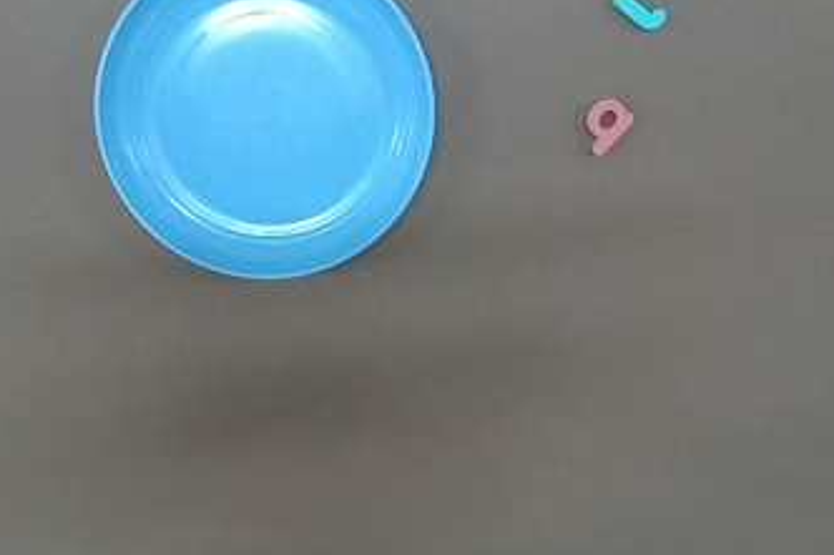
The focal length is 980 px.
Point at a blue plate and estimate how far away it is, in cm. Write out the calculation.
Location: (265, 91)
Edge pixels: (96, 109), (433, 109)
Size in pixels = 433 - 96 = 337 px
Real size: about 19.7 cm
Distance = focal length * real size / size in pixels = 980 * 19.7 / 337 = 57.3 cm
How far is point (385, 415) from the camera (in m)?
0.631
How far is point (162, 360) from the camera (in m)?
0.621
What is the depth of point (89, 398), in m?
0.625
